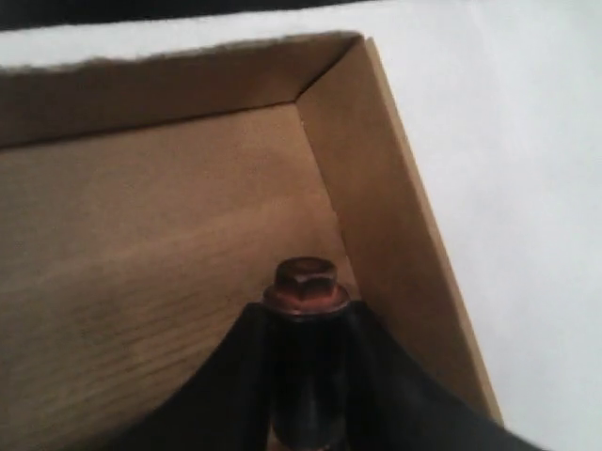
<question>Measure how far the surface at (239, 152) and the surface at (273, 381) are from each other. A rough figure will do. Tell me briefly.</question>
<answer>Around 10 cm, point to point.</answer>
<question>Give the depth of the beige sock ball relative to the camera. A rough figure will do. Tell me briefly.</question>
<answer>I don't see the beige sock ball anywhere in the frame.</answer>
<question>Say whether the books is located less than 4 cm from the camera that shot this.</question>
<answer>I can't see the books here.</answer>
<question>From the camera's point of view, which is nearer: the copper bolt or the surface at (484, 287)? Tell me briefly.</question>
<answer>The copper bolt, I think.</answer>
